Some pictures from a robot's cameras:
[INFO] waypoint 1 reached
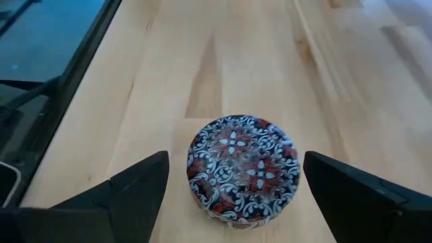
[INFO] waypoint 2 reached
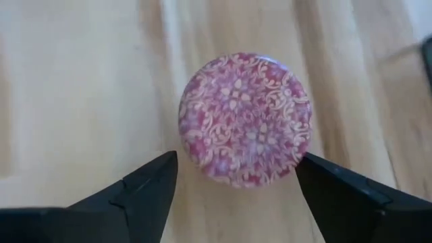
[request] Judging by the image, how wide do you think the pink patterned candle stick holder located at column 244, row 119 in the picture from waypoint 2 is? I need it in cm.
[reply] Around 5.3 centimetres.
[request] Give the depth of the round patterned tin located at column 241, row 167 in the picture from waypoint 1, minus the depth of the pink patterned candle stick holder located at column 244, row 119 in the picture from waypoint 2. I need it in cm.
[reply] 2.1 centimetres.
